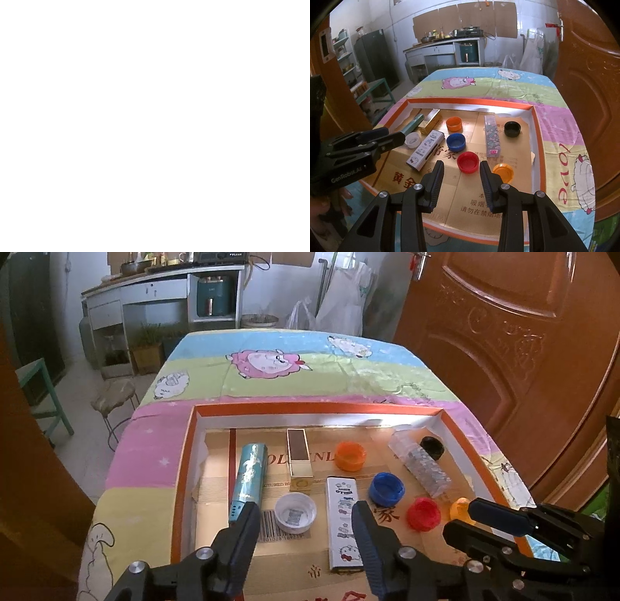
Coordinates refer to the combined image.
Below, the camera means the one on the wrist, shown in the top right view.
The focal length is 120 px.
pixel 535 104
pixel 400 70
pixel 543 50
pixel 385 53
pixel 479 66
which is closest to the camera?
pixel 535 104

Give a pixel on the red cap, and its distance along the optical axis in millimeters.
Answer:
[467,162], 167 millimeters

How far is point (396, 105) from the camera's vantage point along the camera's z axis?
0.33 m

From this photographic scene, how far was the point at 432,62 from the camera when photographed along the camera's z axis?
5.392 ft

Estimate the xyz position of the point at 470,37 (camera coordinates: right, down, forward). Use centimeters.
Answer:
(8.9, -113.3, 109.1)

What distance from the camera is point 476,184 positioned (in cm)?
15.0

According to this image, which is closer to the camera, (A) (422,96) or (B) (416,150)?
(B) (416,150)

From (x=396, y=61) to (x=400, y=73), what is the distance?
31.0cm

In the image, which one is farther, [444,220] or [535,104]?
[535,104]

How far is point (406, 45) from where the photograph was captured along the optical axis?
175.2 cm

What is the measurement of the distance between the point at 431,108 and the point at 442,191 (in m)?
0.20

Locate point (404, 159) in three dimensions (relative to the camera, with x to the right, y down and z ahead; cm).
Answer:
(-10.2, 4.6, 18.7)

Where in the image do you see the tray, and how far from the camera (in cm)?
[537, 124], 17.4 cm

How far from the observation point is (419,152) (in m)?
0.18

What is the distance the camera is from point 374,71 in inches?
64.57

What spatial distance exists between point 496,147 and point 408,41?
8.711 feet

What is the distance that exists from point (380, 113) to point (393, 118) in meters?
1.46

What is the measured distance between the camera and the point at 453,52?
132.2 cm

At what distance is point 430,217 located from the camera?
0.410 feet
